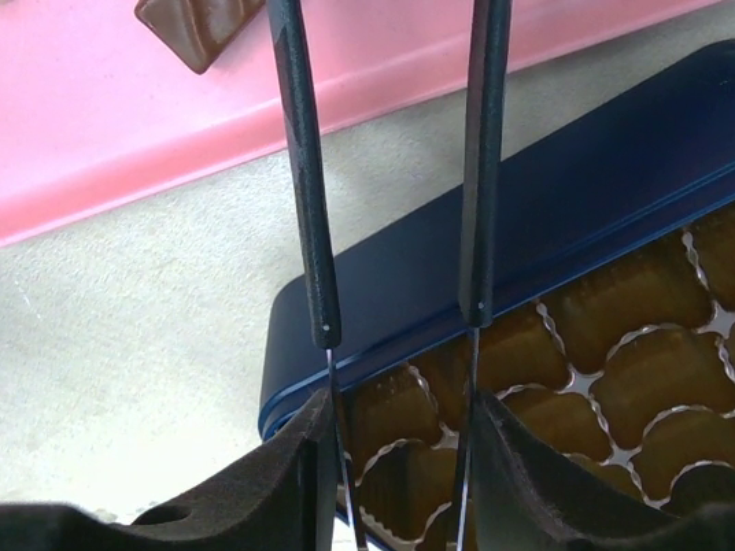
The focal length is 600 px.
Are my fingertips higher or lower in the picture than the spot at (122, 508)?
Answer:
The fingertips are higher in the picture.
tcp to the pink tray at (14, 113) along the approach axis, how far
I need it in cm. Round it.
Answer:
Something like 6 centimeters.
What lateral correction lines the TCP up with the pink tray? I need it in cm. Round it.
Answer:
Roughly 10 centimeters left for the pink tray.
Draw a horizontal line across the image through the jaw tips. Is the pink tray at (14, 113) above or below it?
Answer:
In the image, the pink tray at (14, 113) is above the jaw tips.
